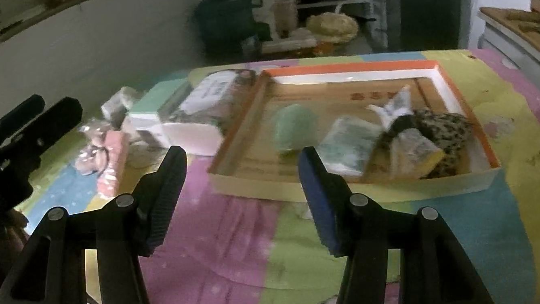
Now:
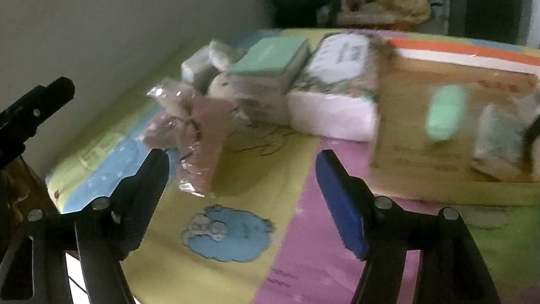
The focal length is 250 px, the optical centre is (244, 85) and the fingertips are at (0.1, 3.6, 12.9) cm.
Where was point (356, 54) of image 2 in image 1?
[219, 89]
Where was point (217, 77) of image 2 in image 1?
[127, 114]
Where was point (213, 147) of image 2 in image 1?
[119, 167]
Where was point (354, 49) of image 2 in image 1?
[220, 85]
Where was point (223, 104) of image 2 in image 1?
[124, 135]
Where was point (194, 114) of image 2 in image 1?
[105, 144]
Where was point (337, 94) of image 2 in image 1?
[191, 122]
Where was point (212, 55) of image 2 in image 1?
[122, 98]
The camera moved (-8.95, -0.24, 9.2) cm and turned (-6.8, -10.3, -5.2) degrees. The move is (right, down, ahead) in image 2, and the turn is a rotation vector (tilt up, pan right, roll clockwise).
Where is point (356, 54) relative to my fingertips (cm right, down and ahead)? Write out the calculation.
Match in image 1: (219, 89)
Lens distortion: too large to triangulate
Depth ≈ 24.1 cm
Right of the camera ≈ 11.7 cm
Down from the camera ≈ -3.3 cm
Offset = (right, down, depth) − fingertips = (11.7, -3.3, 24.1) − (0.1, 3.6, 12.9) = (11.6, -6.9, 11.2) cm
If I closed now, would that point be between the fingertips? no
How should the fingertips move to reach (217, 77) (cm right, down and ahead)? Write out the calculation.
Match in image 1: (127, 114)
Lens distortion: too large to triangulate
Depth ≈ 32.5 cm
Right of the camera = (x − centre x) × depth / focal length = (217 − 244) × 32.5 / 250 = -3.5 cm
Down from the camera = (y − centre y) × depth / focal length = (77 − 85) × 32.5 / 250 = -1.0 cm
Offset = (right, down, depth) − fingertips = (-3.5, -1.0, 32.5) − (0.1, 3.6, 12.9) = (-3.6, -4.6, 19.6) cm
If I closed now, would that point be between the fingertips? no
